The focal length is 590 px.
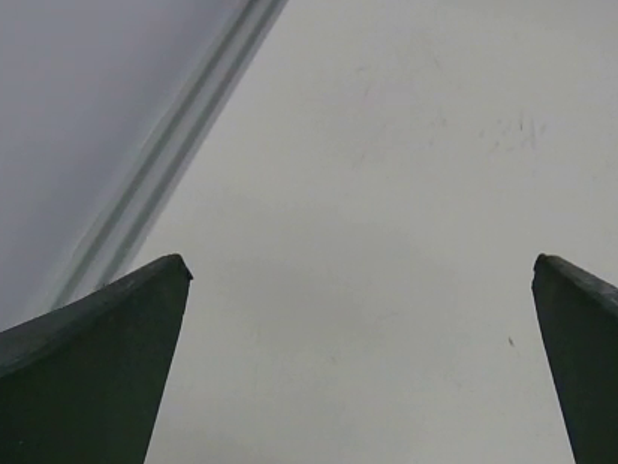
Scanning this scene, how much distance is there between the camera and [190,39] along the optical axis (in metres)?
0.597

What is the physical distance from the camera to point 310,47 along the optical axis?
569 millimetres

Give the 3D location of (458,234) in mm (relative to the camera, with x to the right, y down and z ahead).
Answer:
(120, 2, 462)

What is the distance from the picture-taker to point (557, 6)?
581 millimetres

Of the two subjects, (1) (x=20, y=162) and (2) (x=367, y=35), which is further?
(2) (x=367, y=35)

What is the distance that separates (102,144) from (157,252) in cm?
12.0

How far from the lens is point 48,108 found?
0.445 m

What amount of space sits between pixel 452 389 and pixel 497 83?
0.293 m

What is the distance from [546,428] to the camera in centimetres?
38.8

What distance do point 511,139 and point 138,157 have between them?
34.3 cm

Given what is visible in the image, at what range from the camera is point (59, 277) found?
20.09 inches

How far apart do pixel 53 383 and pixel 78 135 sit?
0.434m

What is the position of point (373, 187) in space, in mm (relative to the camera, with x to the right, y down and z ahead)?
(54, -37, 488)

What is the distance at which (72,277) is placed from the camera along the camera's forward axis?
508 mm

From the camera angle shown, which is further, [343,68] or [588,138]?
[343,68]

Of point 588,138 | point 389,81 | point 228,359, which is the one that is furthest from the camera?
point 389,81

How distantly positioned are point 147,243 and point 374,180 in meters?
0.190

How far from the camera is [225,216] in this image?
1.591 feet

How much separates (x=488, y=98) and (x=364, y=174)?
14.4cm

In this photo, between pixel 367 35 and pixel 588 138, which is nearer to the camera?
pixel 588 138

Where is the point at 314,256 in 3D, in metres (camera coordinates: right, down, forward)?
(0.005, 0.019, 0.462)

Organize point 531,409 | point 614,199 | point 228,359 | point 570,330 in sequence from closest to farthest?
point 570,330 < point 531,409 < point 228,359 < point 614,199

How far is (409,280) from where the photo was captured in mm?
446
